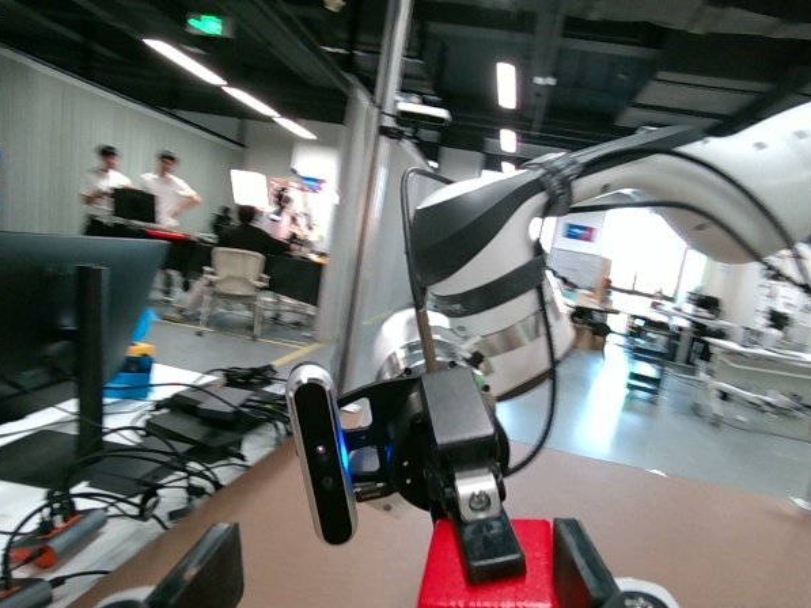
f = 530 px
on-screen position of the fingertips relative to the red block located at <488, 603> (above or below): above
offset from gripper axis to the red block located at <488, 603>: right: 3.2 cm, then down: 4.7 cm
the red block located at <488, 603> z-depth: 20.3 cm
